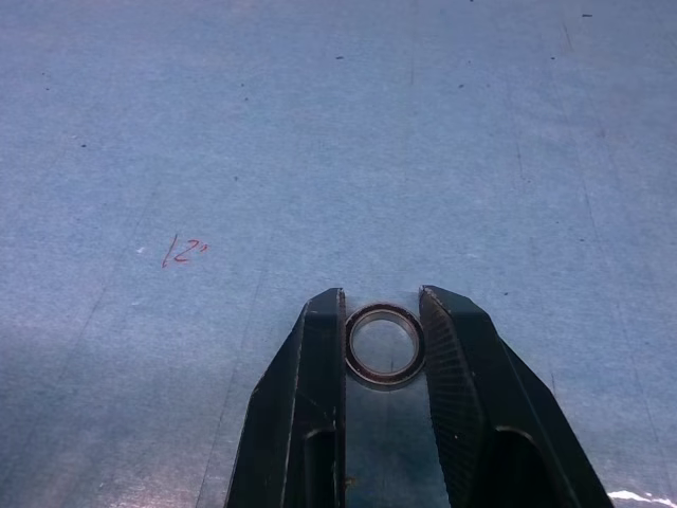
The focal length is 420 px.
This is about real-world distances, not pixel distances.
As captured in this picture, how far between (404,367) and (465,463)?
3.2cm

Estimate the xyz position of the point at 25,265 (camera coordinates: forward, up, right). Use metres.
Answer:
(0.114, -0.003, -0.085)

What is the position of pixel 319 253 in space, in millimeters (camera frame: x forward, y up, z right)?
(117, 0, -4)

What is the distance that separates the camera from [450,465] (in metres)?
0.074

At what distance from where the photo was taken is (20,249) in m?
0.117

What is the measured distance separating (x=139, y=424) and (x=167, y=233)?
0.173ft

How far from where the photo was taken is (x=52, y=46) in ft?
0.564

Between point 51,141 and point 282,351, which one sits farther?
point 51,141

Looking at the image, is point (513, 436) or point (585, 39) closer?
point (513, 436)

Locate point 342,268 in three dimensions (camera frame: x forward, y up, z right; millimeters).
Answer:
(115, -4, 2)

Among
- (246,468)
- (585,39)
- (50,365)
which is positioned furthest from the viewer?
(585,39)

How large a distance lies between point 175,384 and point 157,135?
0.288ft

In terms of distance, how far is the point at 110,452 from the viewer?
0.089m

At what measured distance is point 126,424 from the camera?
0.302 feet

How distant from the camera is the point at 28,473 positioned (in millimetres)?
86

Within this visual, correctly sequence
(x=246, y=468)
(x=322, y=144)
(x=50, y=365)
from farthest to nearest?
(x=322, y=144)
(x=50, y=365)
(x=246, y=468)

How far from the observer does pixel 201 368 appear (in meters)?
0.099

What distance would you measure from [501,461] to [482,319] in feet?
0.083

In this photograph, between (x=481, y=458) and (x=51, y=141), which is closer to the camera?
(x=481, y=458)

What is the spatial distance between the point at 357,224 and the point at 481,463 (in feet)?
0.240

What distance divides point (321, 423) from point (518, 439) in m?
0.029

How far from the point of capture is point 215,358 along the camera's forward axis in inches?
3.95

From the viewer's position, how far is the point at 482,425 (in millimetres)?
62
